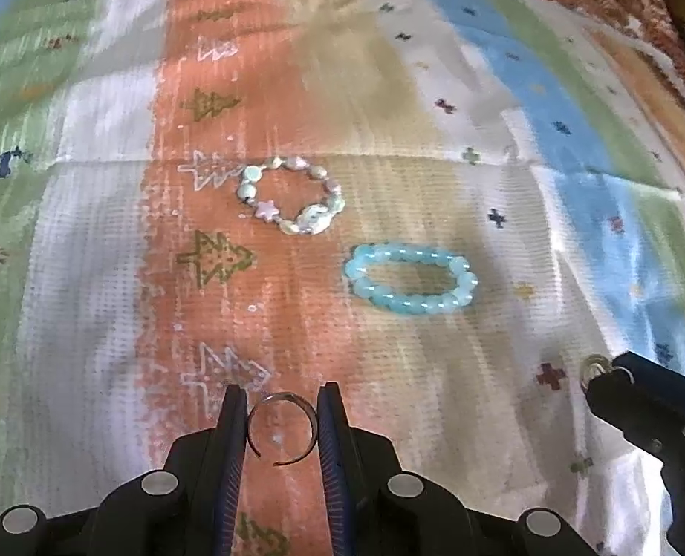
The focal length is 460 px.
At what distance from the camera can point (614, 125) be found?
0.457 metres

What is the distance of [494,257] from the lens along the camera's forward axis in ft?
0.960

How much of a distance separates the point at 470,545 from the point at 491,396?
0.189 m

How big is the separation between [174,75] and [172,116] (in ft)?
0.160

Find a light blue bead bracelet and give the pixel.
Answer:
(411,278)

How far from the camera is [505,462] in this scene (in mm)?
222

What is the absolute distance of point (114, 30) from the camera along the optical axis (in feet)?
1.084

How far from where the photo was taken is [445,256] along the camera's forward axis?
28.1 cm

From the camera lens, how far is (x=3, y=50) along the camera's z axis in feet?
0.952

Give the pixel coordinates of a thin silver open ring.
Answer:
(282, 396)

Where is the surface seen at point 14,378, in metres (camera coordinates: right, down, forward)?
(-0.157, 0.049, 0.176)

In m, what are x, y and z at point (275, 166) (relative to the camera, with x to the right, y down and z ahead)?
(-0.042, -0.072, 0.285)

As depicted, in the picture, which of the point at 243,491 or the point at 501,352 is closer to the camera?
the point at 243,491

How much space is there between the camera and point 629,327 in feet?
0.982

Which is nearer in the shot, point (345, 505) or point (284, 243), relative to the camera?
point (345, 505)

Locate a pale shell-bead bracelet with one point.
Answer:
(288, 197)

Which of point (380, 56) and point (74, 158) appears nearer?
point (74, 158)

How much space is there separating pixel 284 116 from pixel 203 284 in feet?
0.486

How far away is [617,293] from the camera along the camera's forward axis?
313mm

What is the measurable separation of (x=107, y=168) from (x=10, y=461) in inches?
7.24

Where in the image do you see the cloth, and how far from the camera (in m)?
(95, 274), 0.217 m
